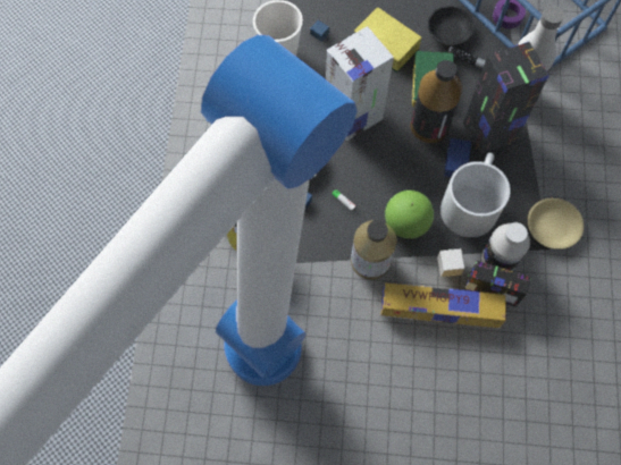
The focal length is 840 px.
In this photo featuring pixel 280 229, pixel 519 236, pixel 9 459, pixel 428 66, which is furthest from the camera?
pixel 428 66

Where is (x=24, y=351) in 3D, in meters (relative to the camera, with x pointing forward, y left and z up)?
(0.652, 0.228, -0.095)

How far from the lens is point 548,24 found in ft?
4.080

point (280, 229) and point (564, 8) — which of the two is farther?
point (564, 8)

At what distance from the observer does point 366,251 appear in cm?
124.1

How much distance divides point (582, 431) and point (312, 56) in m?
0.759

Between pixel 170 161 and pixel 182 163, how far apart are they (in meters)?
0.745

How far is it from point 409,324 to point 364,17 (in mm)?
574

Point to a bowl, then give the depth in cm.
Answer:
(555, 222), 136.7 cm

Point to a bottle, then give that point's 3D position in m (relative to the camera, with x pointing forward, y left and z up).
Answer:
[436, 103], at (1.308, -0.194, 0.199)

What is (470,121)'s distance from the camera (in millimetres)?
1401

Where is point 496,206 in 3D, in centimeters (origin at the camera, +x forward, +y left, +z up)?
(136.7, -29.8, 4.1)

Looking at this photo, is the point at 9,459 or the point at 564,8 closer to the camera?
the point at 9,459

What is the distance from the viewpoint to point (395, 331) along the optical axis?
4.274 feet

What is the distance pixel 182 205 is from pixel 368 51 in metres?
0.686

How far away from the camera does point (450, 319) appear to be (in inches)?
50.74

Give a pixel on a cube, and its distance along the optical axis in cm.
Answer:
(451, 262), 131.1 cm

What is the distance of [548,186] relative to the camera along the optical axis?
139.6cm

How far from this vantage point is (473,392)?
1.269 metres

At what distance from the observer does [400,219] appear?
130.5 cm
